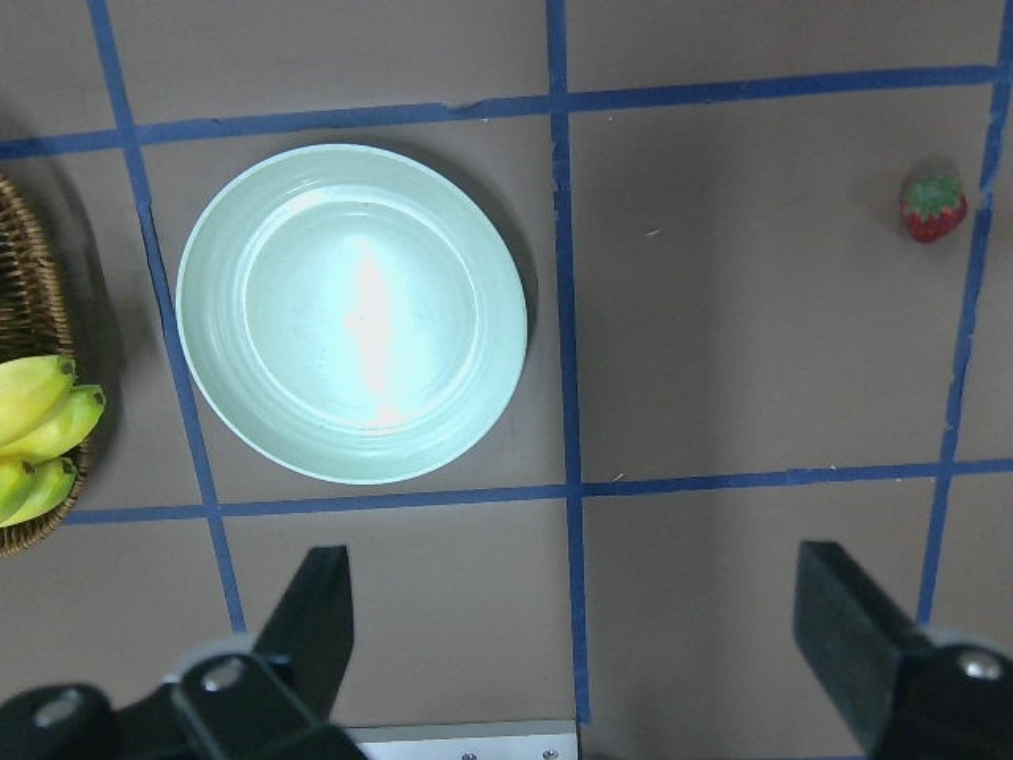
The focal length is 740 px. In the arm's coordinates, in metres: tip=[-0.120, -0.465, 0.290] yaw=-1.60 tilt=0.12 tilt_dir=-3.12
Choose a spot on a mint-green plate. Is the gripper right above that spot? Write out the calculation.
Mint-green plate: pixel (350, 296)
Spot straight below the gripper: (545, 284)
Error right in the image ≈ -0.114 m
Error up in the image ≈ -0.003 m
Image right, in the arm's axes = (cos(yaw), sin(yaw)) = (cos(-1.60), sin(-1.60)) = (-0.029, -1.000)
Image up, in the arm's axes = (-sin(yaw), cos(yaw)) = (1.000, -0.029)
Move = error right × image right + error up × image up = -0.114 × (-0.029, -1.000) + (-0.003) × (1.000, -0.029) = (0.000, 0.114) m
New position = tip + move = (-0.120, -0.465) + (0.000, 0.114) = (-0.120, -0.351) m
Distance to move = √(0.000² + 0.114²) = 0.114 m
Lined up (within 0.02 m)? 0.114 ≥ 0.02, so no
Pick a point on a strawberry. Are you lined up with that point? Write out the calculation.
Strawberry: pixel (934, 205)
Spot straight below the gripper: (545, 284)
Error right in the image ≈ 0.206 m
Error up in the image ≈ 0.044 m
Image right, in the arm's axes = (cos(yaw), sin(yaw)) = (cos(-1.60), sin(-1.60)) = (-0.029, -1.000)
Image up, in the arm's axes = (-sin(yaw), cos(yaw)) = (1.000, -0.029)
Move = error right × image right + error up × image up = 0.206 × (-0.029, -1.000) + 0.044 × (1.000, -0.029) = (0.038, -0.207) m
New position = tip + move = (-0.120, -0.465) + (0.038, -0.207) = (-0.082, -0.672) m
Distance to move = √(0.038² + (-0.207)²) = 0.210 m
Lined up (within 0.02 m)? 0.210 ≥ 0.02, so no
